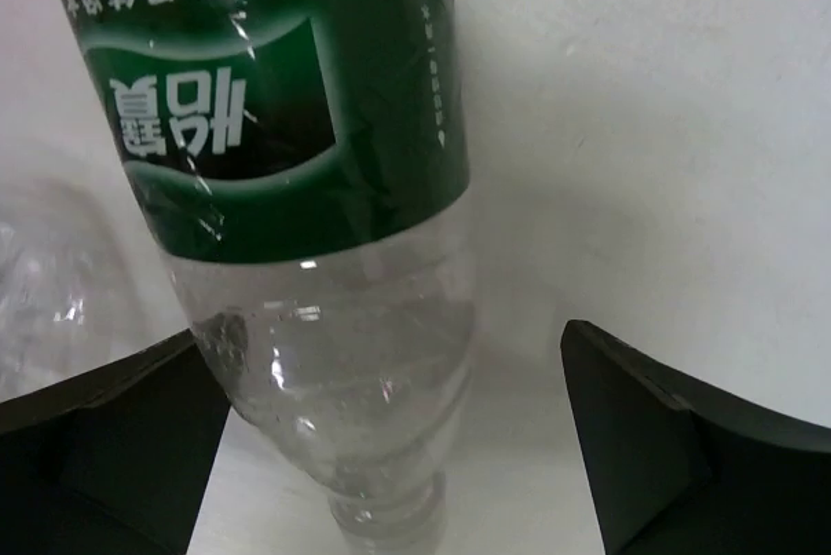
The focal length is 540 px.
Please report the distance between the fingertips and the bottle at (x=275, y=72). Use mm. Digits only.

90

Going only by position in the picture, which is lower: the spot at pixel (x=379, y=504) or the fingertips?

the spot at pixel (x=379, y=504)

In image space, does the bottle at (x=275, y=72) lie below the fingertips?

no

